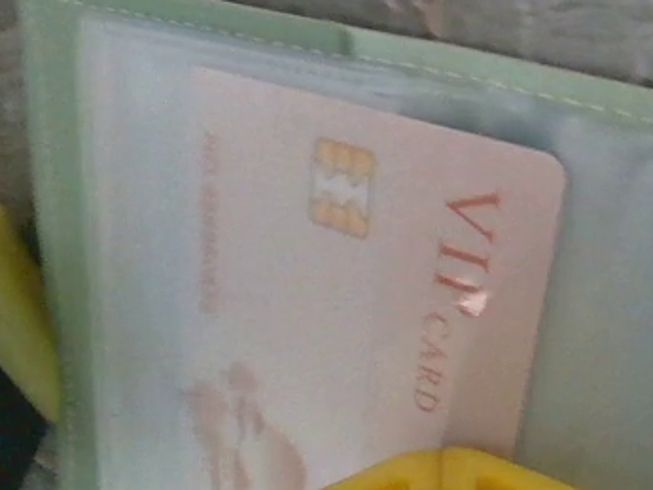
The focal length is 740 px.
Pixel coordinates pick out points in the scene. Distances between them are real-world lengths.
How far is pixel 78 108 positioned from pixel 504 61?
0.077 metres

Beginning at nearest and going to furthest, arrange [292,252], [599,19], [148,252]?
[599,19] < [292,252] < [148,252]

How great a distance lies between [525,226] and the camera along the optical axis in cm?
8.3

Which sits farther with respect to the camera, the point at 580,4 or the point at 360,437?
the point at 360,437

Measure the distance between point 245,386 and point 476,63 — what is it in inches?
2.52

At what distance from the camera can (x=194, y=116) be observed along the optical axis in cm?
11.1

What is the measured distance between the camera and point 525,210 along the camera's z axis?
8.3 cm

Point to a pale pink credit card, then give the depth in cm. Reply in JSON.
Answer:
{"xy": [377, 265], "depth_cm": 9.7}

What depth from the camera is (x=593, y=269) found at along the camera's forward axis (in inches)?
3.15

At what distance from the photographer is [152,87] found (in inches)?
4.54

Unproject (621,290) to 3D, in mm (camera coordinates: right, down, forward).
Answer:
(33, 5, 78)

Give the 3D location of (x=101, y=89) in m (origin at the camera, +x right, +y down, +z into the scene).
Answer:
(-0.035, -0.025, 0.123)

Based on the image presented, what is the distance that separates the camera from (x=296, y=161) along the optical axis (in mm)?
101

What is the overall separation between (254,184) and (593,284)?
50 millimetres

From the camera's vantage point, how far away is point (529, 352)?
8.8cm

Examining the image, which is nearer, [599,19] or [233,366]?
[599,19]

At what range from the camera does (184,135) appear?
0.372 ft
